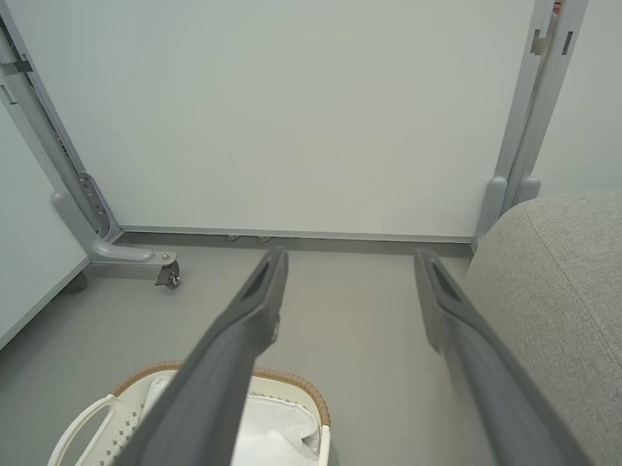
<question>For this image, determine the depth of the surface at 236,125. Use m.</question>
<answer>0.661 meters</answer>
<question>How far is the surface at 123,33 from where the picture was taken, in m?</question>
<answer>0.596 meters</answer>
<question>How far is the surface at 216,28 from me, looking through this camera, in m?</question>
<answer>0.561 meters</answer>
